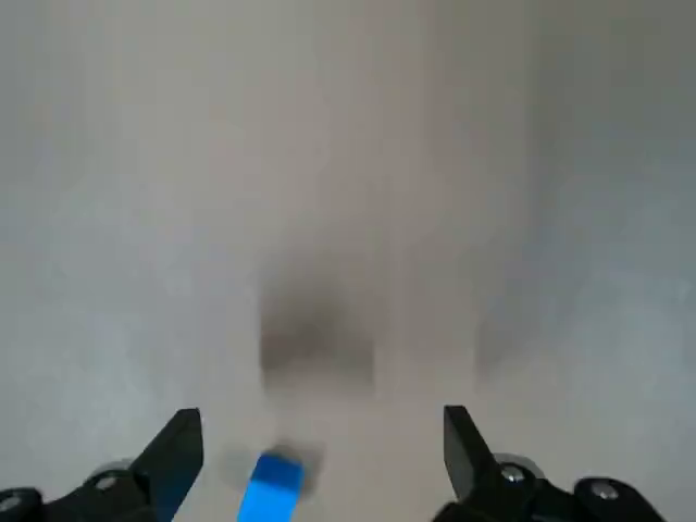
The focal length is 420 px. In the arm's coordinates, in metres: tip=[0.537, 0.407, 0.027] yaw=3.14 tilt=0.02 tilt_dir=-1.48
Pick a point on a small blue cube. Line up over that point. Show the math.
Small blue cube: at (274, 488)
Going straight down, the gripper lands at: (329, 387)
Error right in the image ≈ -0.020 m
Error up in the image ≈ -0.032 m
Image right, in the arm's axes = (cos(yaw), sin(yaw)) = (cos(3.14), sin(3.14)) = (-1.000, 0.002)
Image up, in the arm's axes = (-sin(yaw), cos(yaw)) = (-0.002, -1.000)
Move = error right · image right + error up · image up = -0.020 · (-1.000, 0.002) + (-0.032) · (-0.002, -1.000) = (0.020, 0.032) m
Target = tip + move = (0.537, 0.407) + (0.020, 0.032) = (0.557, 0.439) m
Distance to move = √(0.020² + 0.032²) = 0.038 m
Lined up to begin with (within 0.02 m)? 0.038 ≥ 0.02, so no
